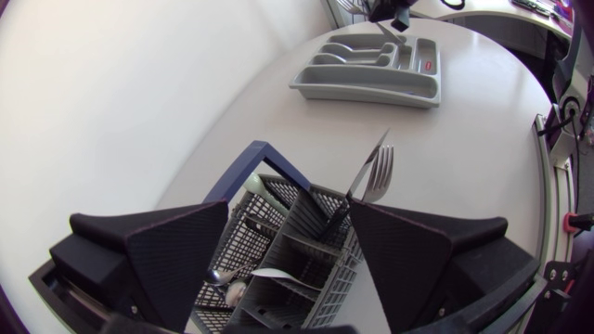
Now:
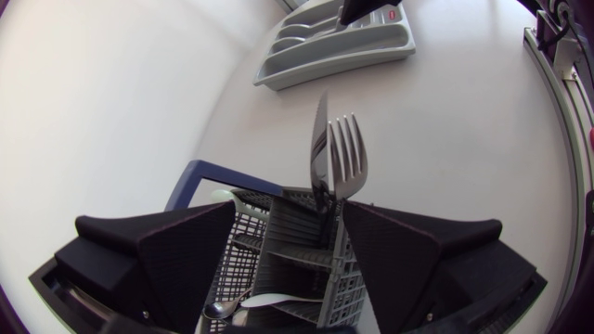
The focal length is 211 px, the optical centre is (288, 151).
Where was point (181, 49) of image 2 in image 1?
[226, 29]
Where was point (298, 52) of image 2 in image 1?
[337, 71]
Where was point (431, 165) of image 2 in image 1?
[424, 202]
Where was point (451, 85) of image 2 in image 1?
[459, 143]
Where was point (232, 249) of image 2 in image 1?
[243, 225]
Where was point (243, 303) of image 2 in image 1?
[255, 272]
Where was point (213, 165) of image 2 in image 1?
[275, 150]
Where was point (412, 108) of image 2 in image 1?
[422, 152]
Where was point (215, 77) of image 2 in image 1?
[249, 66]
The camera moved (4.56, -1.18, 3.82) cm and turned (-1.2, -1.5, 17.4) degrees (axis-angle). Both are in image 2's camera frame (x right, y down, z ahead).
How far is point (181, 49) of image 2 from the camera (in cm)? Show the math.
Same point in image 1: (226, 29)
Lens distortion: too large to triangulate
Depth by eye: about 61.7 cm
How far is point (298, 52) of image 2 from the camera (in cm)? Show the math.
Same point in image 1: (337, 71)
Lens distortion: too large to triangulate
Depth by eye: about 44.6 cm
